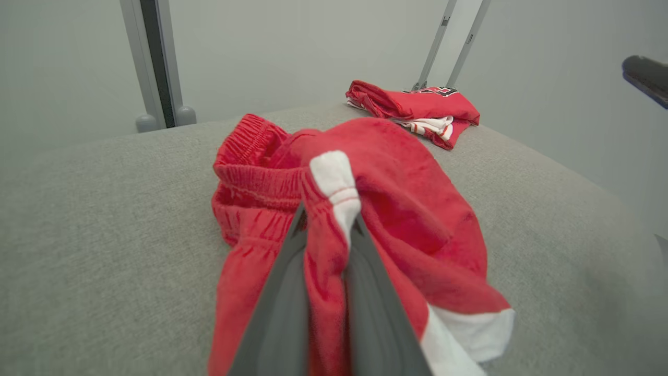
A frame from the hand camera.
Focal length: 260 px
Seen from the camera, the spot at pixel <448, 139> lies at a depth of 34.6 cm.
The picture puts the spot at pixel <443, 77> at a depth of 117.9 cm.
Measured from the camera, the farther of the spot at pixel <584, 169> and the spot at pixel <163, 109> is the spot at pixel <584, 169>.
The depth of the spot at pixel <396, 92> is 41.0 cm.
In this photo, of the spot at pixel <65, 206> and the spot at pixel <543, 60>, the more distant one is the spot at pixel <543, 60>.
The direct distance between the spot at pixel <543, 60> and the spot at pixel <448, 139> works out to 90.0 cm.
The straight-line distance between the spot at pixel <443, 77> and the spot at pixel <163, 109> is 115.3 cm.
